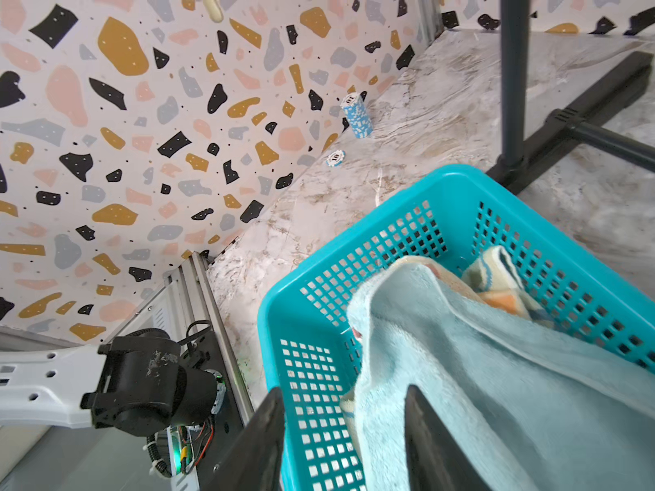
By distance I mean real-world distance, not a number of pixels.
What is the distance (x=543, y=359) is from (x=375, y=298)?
4.38 inches

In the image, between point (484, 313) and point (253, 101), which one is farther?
point (253, 101)

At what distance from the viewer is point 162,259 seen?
59.8cm

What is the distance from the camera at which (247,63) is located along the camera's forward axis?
1.648 feet

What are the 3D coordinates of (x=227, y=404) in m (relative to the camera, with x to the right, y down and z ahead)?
(-0.131, 0.196, 0.374)

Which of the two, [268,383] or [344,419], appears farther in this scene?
[344,419]

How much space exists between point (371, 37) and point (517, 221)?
54.5 centimetres

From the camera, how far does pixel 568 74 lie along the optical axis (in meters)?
0.38

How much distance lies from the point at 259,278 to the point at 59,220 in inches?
13.37

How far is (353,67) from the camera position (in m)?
0.59

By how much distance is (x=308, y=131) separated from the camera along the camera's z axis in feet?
2.02

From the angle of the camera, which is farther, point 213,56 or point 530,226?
point 213,56

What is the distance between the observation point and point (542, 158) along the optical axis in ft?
1.01

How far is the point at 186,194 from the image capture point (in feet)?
1.83

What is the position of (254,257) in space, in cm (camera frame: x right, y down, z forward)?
(-13.3, 2.1, 51.5)

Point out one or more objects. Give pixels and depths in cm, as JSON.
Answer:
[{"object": "towels", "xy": [487, 360], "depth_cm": 17.9}]

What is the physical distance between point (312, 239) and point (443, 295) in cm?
28.4

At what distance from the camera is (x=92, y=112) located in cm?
44.1
